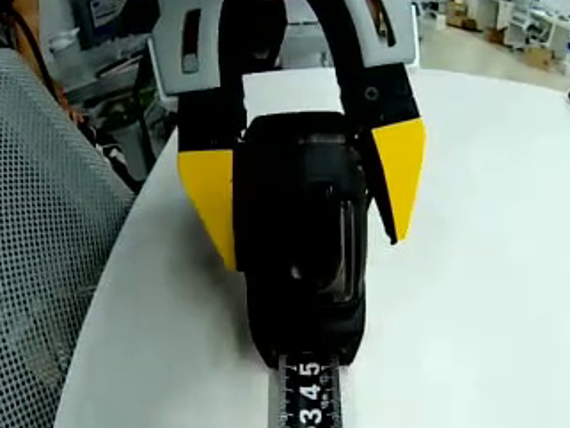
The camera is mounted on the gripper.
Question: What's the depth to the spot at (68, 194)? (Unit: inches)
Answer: 9.0 in

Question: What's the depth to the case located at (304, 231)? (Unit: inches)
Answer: 4.8 in

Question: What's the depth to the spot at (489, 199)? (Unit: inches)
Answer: 9.0 in

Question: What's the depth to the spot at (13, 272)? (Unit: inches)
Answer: 6.8 in

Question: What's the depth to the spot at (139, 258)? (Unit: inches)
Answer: 8.2 in

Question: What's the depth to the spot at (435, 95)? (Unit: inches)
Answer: 15.4 in

